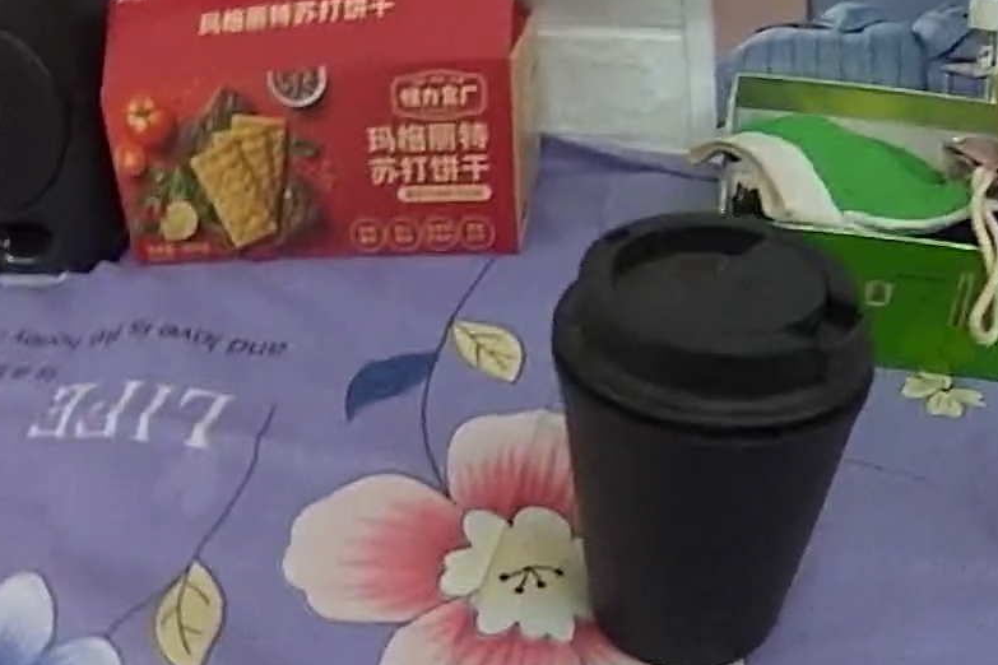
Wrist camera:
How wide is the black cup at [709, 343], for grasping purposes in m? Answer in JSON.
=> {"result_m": 0.077}
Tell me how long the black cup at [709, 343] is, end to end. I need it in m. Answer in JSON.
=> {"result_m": 0.133}
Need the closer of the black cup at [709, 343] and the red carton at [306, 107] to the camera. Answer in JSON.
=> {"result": "black cup"}
